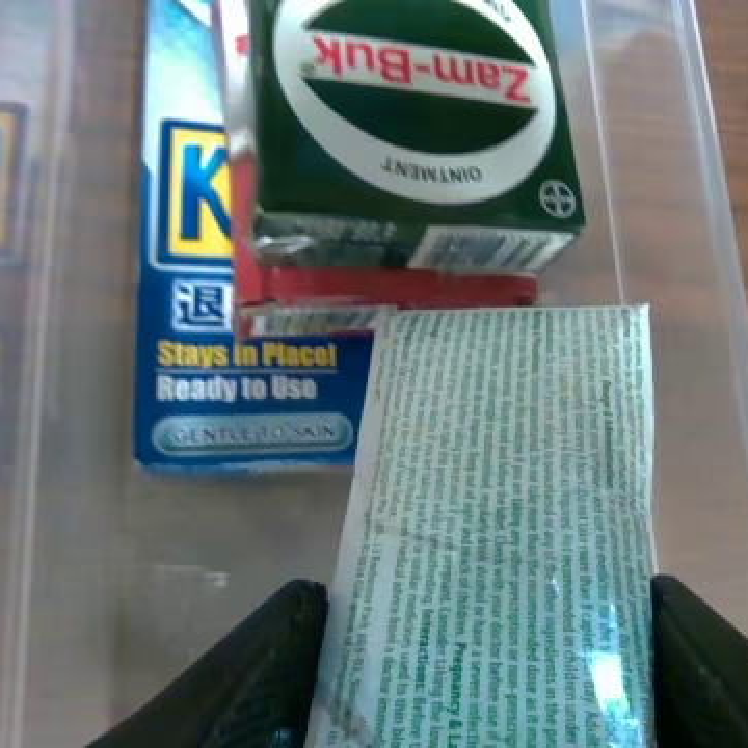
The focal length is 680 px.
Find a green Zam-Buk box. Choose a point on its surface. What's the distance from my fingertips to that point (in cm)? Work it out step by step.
Where the fingertips would meet: pixel (462, 614), depth ≈ 9.5 cm
Green Zam-Buk box: pixel (418, 175), depth ≈ 12.3 cm
Ahead = object depth − fingertip depth = 12.3 − 9.5 = 2.8 cm
Right of the fingertips ≈ -0.8 cm
Down from the fingertips ≈ -7.0 cm
Total distance = √(ahead² + right² + down²) = √(2.8² + (-0.8)² + (-7.0)²) = 7.6 cm
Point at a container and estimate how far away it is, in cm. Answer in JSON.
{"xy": [77, 568], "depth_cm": 17.1}
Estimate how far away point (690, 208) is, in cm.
26.1
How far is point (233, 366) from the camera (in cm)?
16.3
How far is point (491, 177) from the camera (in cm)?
12.8
